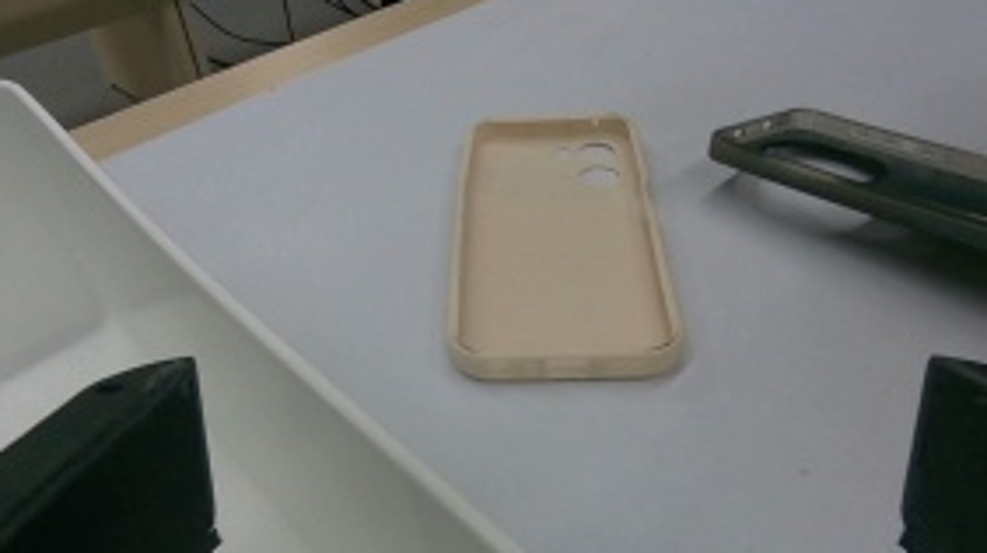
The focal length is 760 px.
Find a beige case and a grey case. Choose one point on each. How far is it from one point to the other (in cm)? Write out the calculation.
Beige case: pixel (565, 243), depth ~ 31.6 cm
Grey case: pixel (960, 204), depth ~ 28.0 cm
Offset in the image plane ~ 14.4 cm
Depth offset = 31.6 - 28.0 = 3.6 cm
Straight-line distance = sqrt(offset in the image plane**2 + depth offset**2) = sqrt(14.4**2 + 3.6**2) = 14.8 cm
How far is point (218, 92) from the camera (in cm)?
49.2
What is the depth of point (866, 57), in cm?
43.1
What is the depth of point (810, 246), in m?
0.309
